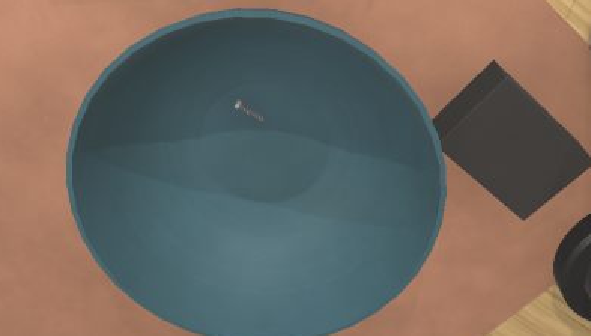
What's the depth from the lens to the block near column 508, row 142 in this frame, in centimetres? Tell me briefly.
The depth of the block near column 508, row 142 is 36.9cm.
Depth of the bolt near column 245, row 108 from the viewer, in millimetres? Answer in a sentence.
The bolt near column 245, row 108 lies at roughly 390mm from the camera.
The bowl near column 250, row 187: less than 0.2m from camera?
No
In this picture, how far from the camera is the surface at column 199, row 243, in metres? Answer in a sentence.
The z-distance from the camera to the surface at column 199, row 243 is 0.414m.
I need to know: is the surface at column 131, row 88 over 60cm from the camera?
No
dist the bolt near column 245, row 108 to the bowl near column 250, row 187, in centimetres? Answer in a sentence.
The bolt near column 245, row 108 and the bowl near column 250, row 187 sit about 5.4cm from each other.
